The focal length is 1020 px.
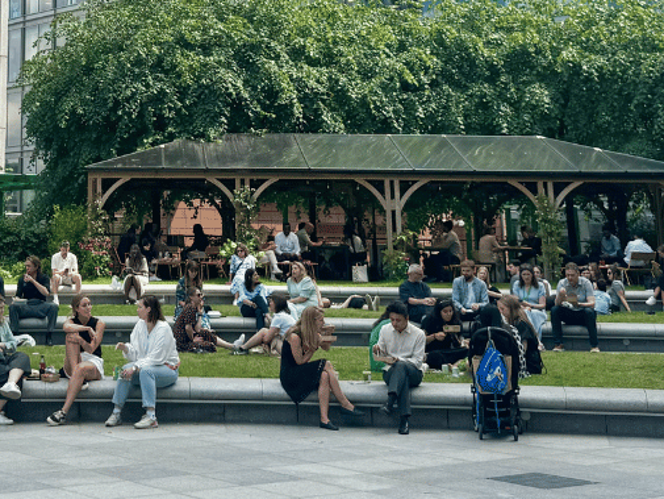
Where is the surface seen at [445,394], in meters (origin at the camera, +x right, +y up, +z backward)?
(1.11, -1.50, -11.23)

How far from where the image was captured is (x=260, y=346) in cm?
1433

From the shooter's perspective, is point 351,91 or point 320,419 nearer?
point 320,419

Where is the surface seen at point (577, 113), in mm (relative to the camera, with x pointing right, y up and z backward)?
(7256, 4176, -33332)

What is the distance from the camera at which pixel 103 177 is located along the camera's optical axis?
2361 centimetres

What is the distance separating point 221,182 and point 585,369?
1344cm

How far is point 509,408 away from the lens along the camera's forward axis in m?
10.6

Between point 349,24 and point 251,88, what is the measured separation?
5.01 meters

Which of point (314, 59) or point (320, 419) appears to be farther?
point (314, 59)

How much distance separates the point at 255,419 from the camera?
11.2 metres

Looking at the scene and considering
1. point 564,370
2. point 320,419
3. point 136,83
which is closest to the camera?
point 320,419

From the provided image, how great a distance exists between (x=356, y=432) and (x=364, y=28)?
21.7 meters

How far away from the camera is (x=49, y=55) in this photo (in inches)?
1136

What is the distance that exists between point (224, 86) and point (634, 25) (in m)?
13.8

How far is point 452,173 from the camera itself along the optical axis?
2514cm

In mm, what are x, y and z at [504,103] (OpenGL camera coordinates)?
(5001, 4429, -32424)

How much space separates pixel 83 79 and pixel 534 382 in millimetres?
18150

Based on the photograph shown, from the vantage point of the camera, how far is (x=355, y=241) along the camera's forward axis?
25.7m

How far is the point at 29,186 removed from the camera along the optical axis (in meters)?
30.5

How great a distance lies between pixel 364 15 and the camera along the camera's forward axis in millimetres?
32230

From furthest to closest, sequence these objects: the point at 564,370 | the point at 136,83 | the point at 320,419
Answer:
the point at 136,83
the point at 564,370
the point at 320,419

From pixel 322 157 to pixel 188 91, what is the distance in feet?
13.7

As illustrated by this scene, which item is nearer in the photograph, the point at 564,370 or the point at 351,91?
the point at 564,370
